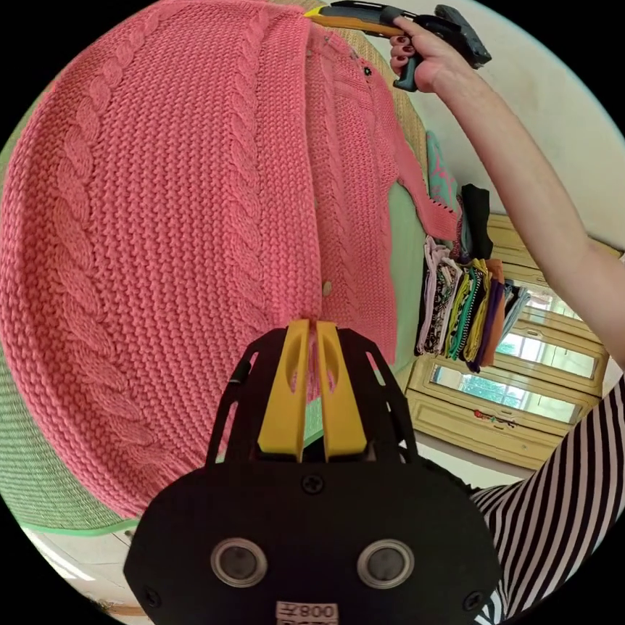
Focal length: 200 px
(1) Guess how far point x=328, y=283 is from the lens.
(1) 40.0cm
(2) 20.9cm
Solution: (2)
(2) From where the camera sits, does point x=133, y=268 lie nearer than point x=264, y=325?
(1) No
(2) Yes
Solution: (2)
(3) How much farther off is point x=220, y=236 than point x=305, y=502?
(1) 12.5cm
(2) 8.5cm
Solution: (2)
